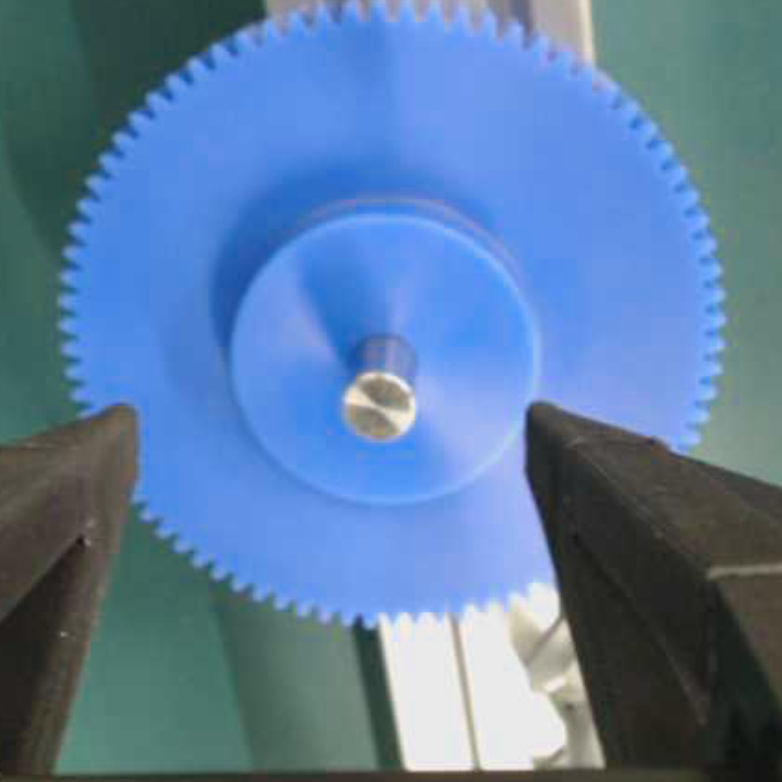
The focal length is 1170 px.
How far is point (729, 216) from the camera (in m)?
0.26
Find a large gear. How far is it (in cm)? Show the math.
Pixel: (386, 301)
Edges: (156, 521), (614, 87)
Apparent size = √((614 - 156)² + (521 - 87)²) = 631 px
Real size ≈ 12.4 cm
Depth = focal length · real size / apparent size = 1170 · 12.4 / 631 = 23.0 cm
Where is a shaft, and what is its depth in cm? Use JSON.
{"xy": [379, 406], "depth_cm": 19.9}
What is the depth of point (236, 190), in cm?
21.5
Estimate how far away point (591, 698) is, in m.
0.14
